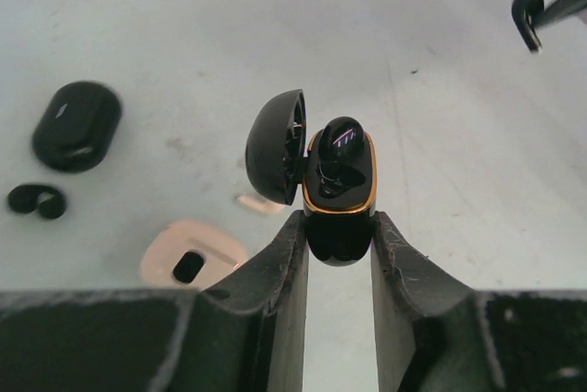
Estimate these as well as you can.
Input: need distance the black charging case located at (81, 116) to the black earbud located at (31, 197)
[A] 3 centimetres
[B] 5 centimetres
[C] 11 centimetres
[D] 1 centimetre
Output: [B]
